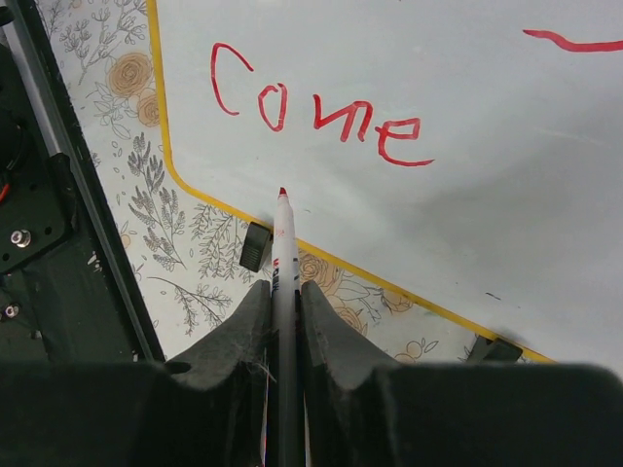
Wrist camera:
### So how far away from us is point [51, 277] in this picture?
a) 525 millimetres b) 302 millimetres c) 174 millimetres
b) 302 millimetres

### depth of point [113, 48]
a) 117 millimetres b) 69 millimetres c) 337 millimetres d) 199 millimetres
c) 337 millimetres

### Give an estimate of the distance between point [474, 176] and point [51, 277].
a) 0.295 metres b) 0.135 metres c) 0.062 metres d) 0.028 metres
a) 0.295 metres

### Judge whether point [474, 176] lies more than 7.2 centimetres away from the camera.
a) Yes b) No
a) Yes

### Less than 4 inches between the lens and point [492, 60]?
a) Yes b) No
b) No

